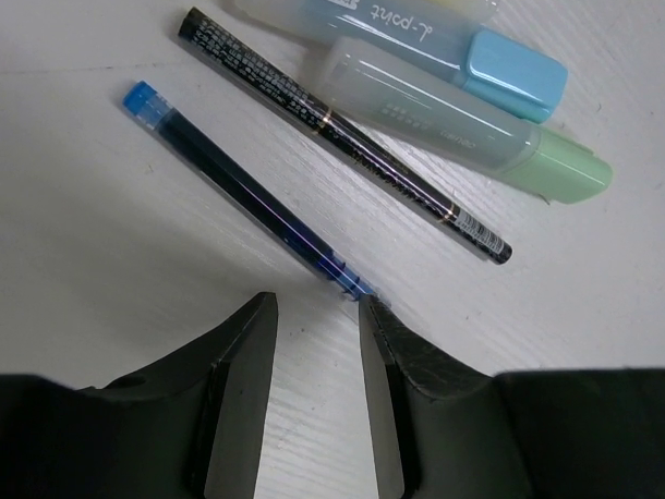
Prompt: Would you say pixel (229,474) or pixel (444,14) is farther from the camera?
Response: Pixel (444,14)

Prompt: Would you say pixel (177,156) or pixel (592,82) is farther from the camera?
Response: Pixel (592,82)

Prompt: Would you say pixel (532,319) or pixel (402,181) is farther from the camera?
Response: Pixel (532,319)

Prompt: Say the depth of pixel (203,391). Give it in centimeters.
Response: Approx. 6.9 centimeters

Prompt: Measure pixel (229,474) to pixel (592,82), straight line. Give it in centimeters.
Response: Approx. 19.0 centimeters

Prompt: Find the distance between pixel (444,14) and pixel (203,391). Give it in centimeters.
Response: Approx. 13.0 centimeters

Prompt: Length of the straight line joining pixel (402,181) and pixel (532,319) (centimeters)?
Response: Approx. 9.7 centimeters

